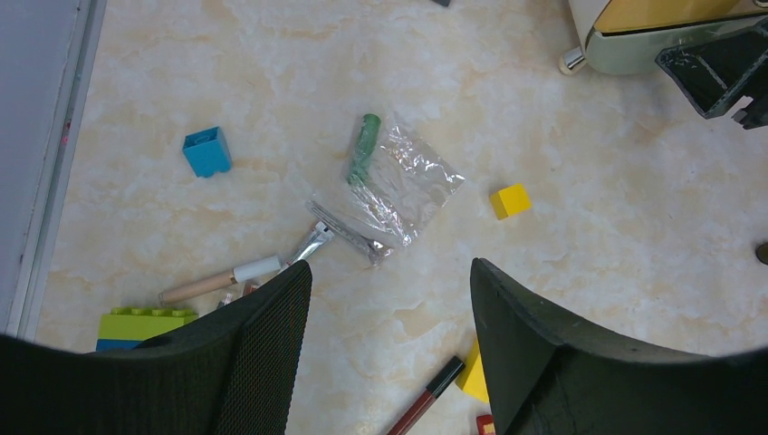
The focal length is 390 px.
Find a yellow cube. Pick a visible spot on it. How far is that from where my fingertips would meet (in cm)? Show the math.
Where the fingertips would meet: at (390, 268), depth ≈ 14.9 cm
Yellow cube: at (510, 201), depth ≈ 35.7 cm
Ahead = object depth − fingertip depth = 35.7 − 14.9 = 20.8 cm
Right of the fingertips ≈ 10.9 cm
Down from the fingertips ≈ -3.4 cm
Straight-line distance = √(ahead² + right² + down²) = √(20.8² + 10.9² + (-3.4)²) = 23.7 cm
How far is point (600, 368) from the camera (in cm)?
5.9
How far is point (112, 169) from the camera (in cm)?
35.6
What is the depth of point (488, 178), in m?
0.385
